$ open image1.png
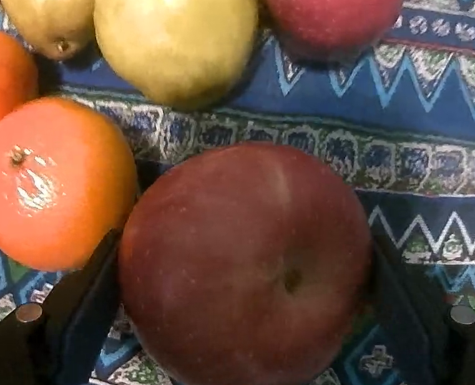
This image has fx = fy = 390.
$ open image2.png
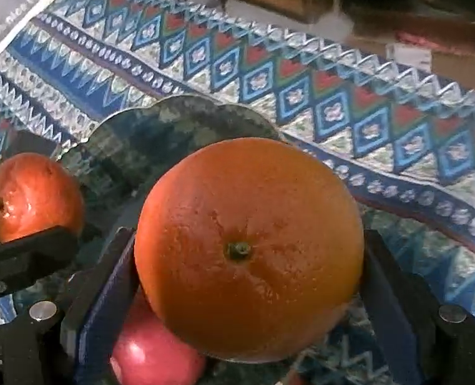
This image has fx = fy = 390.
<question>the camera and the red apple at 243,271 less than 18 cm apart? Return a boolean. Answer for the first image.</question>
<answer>true</answer>
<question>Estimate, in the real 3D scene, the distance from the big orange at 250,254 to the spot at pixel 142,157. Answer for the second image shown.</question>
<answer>roughly 26 cm</answer>
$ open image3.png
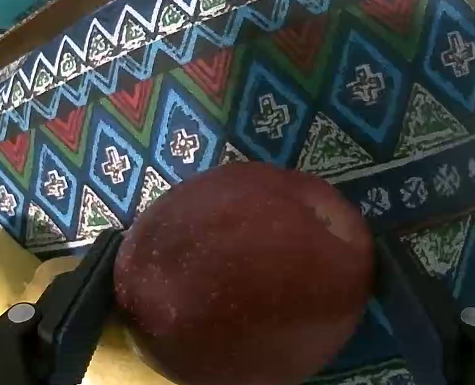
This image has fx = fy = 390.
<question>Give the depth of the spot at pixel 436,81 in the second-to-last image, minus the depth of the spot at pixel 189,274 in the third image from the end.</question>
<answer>18 cm</answer>
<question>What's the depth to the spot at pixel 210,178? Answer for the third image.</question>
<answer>roughly 10 cm</answer>
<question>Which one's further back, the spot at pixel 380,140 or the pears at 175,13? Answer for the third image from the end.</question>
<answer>the spot at pixel 380,140</answer>
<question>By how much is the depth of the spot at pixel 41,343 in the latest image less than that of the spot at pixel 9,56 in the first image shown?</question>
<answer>7 cm</answer>
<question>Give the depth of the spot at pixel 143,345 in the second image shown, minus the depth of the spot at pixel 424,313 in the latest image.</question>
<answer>12 cm</answer>
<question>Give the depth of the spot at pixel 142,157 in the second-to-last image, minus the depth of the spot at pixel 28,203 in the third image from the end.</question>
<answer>22 cm</answer>
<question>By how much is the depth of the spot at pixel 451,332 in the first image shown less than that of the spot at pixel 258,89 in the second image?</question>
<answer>25 cm</answer>
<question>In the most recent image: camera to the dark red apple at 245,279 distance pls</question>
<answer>roughly 8 cm</answer>
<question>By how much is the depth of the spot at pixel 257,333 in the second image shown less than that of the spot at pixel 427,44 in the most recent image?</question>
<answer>2 cm</answer>
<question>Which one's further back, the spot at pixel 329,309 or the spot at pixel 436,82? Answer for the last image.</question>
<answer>the spot at pixel 436,82</answer>
